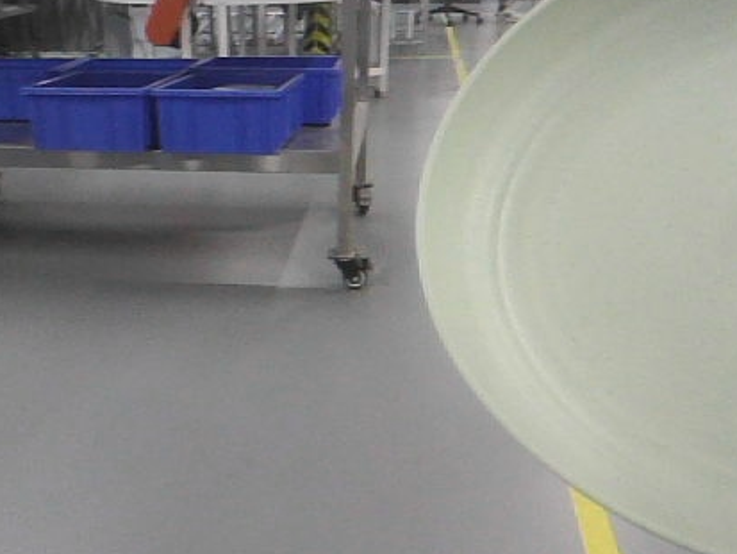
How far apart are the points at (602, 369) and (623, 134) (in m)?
0.091
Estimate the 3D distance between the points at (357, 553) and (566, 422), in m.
1.281
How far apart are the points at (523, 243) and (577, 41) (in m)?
0.082
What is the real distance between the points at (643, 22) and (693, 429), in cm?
15.5
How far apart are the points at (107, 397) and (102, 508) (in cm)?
41.3
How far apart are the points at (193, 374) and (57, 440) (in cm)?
36.8
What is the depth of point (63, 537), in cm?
155.1
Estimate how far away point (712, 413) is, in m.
0.241
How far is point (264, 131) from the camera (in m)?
2.346
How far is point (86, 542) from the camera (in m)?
1.529
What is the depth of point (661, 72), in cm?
30.7
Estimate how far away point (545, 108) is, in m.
0.313
